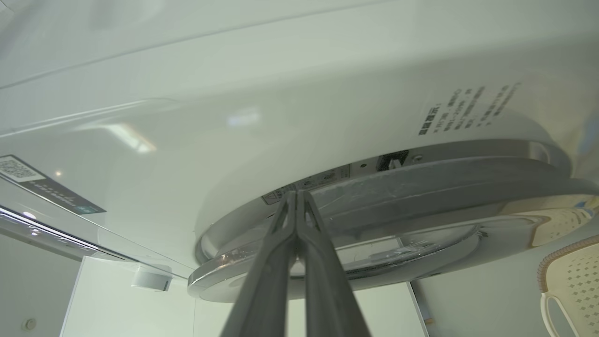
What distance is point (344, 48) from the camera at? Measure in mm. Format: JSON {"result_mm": 79}
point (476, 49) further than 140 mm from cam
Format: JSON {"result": false}
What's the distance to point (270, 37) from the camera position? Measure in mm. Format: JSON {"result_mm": 83}
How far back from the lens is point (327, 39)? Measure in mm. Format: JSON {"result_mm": 81}
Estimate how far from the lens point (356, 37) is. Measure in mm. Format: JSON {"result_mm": 81}
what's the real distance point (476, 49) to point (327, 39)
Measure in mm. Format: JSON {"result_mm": 52}
